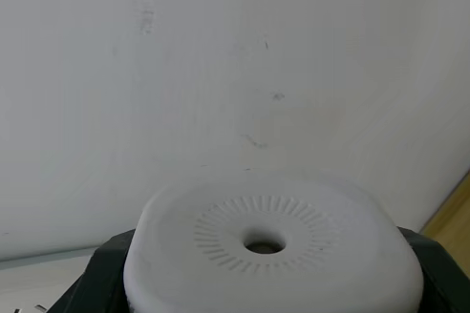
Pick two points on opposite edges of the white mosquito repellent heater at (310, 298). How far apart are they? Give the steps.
Real span: about 5.0 cm
Opposite edges: (128, 298), (419, 298)
Span in the image = 419 - 128 = 291 px
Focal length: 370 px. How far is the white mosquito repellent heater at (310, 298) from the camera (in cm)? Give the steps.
Distance = focal length * real span / span in the image = 370 * 5.0 / 291 = 6.4 cm
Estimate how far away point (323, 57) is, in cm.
21.4
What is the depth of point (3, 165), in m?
0.204
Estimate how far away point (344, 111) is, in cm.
24.2
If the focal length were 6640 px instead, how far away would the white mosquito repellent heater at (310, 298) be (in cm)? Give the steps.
Distance = focal length * real span / span in the image = 6640 * 5.0 / 291 = 114.1 cm
